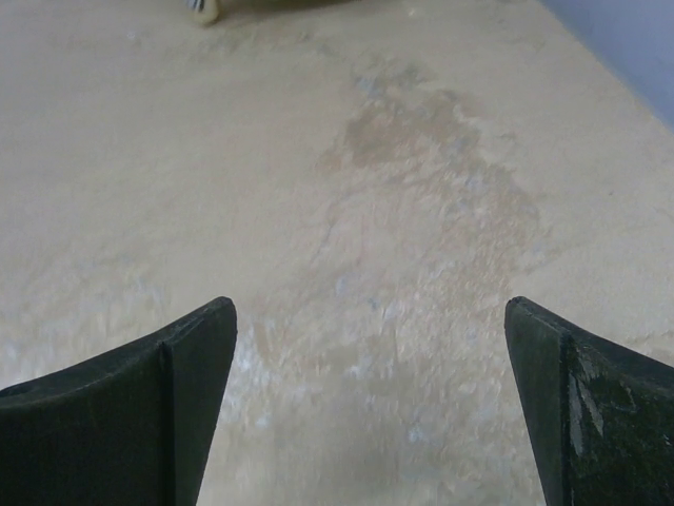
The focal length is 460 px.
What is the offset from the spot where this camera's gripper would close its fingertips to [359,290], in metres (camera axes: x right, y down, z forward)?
(0.000, 0.000, 0.066)

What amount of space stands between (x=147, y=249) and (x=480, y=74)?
0.23 metres

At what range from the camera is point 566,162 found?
0.813 ft

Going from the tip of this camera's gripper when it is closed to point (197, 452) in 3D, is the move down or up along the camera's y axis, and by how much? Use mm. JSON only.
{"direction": "down", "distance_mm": 34}

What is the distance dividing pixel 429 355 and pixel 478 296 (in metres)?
0.04

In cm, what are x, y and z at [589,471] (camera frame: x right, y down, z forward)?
(5.1, 4.4, 8.8)

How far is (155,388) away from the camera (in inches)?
3.83

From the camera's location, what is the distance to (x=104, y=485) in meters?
0.08

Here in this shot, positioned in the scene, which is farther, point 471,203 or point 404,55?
point 404,55

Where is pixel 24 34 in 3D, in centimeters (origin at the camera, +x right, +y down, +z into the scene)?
(-21.6, -15.2, 33.6)

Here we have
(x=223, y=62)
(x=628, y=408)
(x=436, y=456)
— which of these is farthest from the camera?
(x=223, y=62)

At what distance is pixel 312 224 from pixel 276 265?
0.095 ft

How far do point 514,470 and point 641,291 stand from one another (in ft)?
0.35

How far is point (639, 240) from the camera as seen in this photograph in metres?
0.22

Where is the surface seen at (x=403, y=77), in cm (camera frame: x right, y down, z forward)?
(4.3, -11.2, 29.1)

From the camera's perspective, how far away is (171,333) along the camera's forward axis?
0.11 m

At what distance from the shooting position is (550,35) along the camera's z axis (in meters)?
0.31

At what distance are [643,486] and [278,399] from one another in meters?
0.14

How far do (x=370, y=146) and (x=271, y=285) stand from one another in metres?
0.10

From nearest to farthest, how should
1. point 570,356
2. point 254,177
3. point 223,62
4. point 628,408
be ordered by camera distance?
point 628,408 < point 570,356 < point 254,177 < point 223,62

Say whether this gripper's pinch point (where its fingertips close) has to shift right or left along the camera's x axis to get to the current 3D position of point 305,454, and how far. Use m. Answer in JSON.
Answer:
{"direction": "left", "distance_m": 0.023}

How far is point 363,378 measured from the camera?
0.634 ft

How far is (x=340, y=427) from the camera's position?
18.4 centimetres

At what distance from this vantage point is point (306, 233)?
0.23 m

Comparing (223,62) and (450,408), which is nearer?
(450,408)

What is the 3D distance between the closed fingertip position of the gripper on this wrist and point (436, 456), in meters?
0.07
